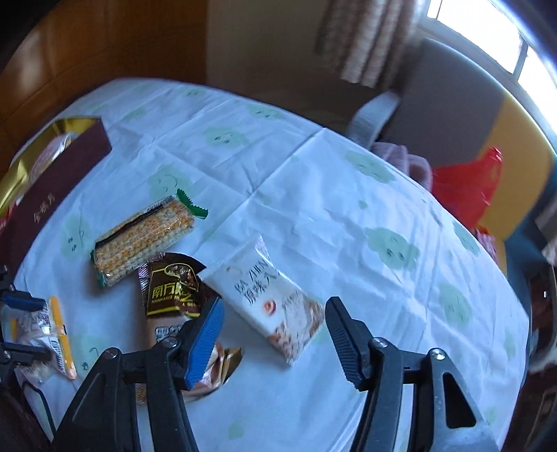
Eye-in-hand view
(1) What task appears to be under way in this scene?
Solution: Robotic grippers appear to be picking up packaged items from a table, possibly to place them in a box.
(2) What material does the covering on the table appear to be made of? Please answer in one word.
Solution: Fabric
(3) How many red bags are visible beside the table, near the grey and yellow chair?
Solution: One red bag
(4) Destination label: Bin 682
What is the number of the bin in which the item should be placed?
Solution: The item should be placed in bin number 682.
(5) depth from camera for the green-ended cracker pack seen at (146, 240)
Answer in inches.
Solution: I'd say 5.5in.
